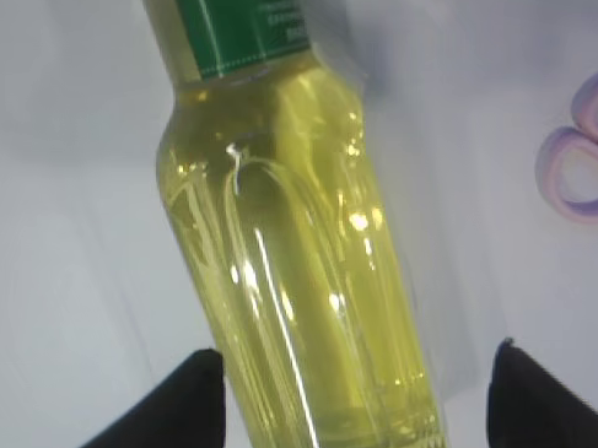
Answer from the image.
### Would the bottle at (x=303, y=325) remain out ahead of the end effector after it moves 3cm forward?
yes

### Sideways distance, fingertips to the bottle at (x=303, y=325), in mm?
left: 15mm

